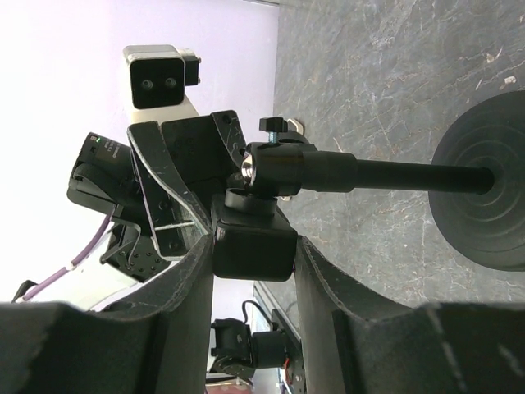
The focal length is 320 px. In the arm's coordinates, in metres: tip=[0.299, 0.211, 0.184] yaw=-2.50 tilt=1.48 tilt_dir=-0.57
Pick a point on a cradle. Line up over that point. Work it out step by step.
Cradle: at (253, 241)
Where the gripper would land: (517, 253)
Offset right in the image ≈ 0.013 m, ignoring height (the point only appears left of the landing spot because of the viewpoint)
Offset up in the image ≈ -0.002 m
Image right, in the arm's axes = (cos(yaw), sin(yaw)) = (cos(-2.50), sin(-2.50)) = (-0.801, -0.598)
Image up, in the arm's axes = (-sin(yaw), cos(yaw)) = (0.598, -0.801)
Move = offset right × image right + offset up × image up = 0.013 × (-0.801, -0.598) + (-0.002) × (0.598, -0.801) = (-0.012, -0.006) m
New position = tip + move = (0.299, 0.211) + (-0.012, -0.006) = (0.287, 0.205) m
Distance to move = √((-0.012)² + (-0.006)²) = 0.013 m
Lined up before moving (within 0.02 m)? 0.013 < 0.02, so yes
